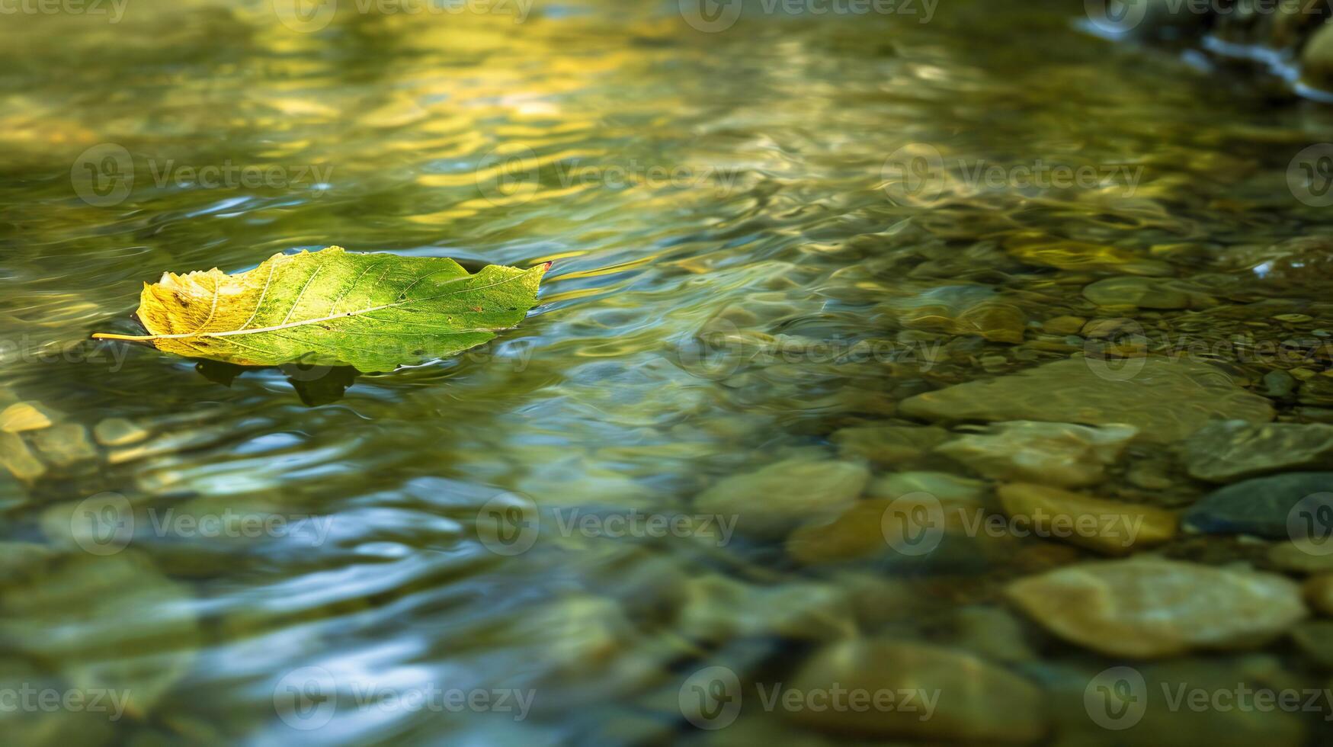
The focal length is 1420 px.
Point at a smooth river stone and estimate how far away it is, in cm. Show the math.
Pixel: (1103, 396)
Edge pixels: (905, 399), (1270, 405)
Span in the image = √((1270 - 905)² + (405 - 399)²) = 365 px
Actual span ≈ 9.0 cm
Depth = focal length · actual span / span in the image = 1420 · 9.0 / 365 = 35.0 cm
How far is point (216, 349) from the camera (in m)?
0.364
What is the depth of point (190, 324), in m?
0.369
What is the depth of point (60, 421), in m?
0.336
